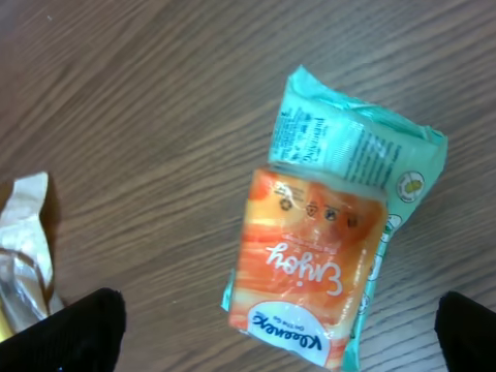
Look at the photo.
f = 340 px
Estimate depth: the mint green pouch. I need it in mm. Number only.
141
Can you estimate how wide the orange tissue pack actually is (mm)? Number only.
51
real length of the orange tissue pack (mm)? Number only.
76
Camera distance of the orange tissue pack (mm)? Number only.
125
